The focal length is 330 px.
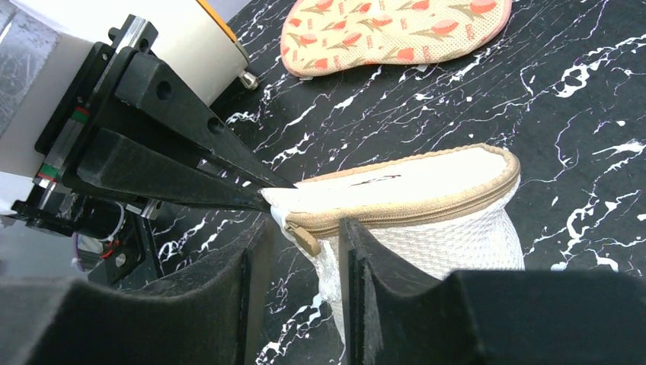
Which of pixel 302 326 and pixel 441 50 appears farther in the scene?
pixel 441 50

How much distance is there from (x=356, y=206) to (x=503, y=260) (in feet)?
0.279

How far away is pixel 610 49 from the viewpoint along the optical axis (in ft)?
1.082

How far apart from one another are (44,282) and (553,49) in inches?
17.84

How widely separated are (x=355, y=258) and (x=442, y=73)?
1.213ft

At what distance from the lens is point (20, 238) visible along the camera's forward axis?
0.656 m

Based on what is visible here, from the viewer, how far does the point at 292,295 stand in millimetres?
363

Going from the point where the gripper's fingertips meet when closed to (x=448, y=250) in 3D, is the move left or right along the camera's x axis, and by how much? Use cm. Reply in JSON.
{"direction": "right", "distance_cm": 6.7}

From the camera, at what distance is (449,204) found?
0.142 metres

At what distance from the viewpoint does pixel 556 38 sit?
35.8 cm

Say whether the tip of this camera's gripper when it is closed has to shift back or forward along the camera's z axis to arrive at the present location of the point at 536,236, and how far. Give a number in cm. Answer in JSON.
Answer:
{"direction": "forward", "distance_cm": 14.0}

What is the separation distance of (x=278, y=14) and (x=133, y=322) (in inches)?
25.60

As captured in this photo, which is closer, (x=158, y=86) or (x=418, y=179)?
(x=158, y=86)

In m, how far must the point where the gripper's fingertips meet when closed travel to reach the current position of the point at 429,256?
0.061

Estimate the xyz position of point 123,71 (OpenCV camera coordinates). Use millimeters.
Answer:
(-80, -46, 130)

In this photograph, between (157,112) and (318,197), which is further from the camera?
(318,197)

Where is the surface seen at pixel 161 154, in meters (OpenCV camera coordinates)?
(-0.072, -0.014, 0.145)

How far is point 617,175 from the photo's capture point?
0.929 ft

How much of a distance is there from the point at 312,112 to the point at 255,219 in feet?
0.547

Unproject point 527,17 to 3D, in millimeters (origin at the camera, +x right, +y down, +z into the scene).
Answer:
(240, -199, 384)

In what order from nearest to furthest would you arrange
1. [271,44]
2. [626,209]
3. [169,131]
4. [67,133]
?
[67,133] → [169,131] → [626,209] → [271,44]

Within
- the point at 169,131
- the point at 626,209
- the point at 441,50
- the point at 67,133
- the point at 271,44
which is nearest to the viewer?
the point at 67,133

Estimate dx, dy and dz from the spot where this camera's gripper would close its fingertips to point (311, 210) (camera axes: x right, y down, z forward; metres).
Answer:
(0.002, -0.006, 0.007)

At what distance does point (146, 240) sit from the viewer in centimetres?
49.2

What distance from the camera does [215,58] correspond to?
443mm

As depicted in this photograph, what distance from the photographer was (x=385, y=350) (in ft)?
0.206

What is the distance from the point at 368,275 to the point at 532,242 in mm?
272
